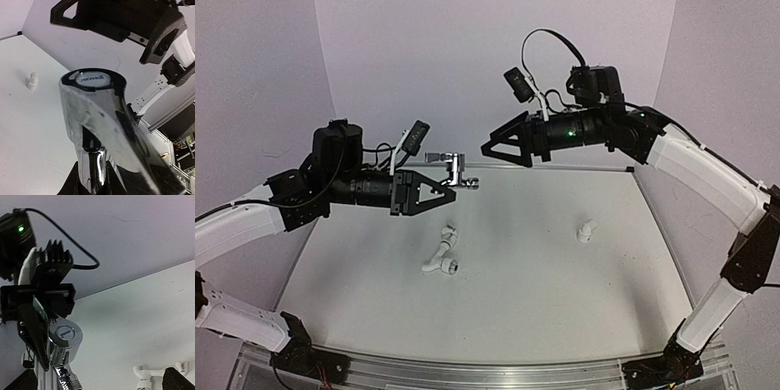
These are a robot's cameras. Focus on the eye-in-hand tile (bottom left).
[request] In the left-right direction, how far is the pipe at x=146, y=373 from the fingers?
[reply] right: 12.3 cm
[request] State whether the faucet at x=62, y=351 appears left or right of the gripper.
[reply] left
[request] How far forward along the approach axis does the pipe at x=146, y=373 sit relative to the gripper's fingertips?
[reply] 21.5 cm
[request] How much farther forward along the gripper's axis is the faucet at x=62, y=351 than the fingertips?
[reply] 3.5 cm
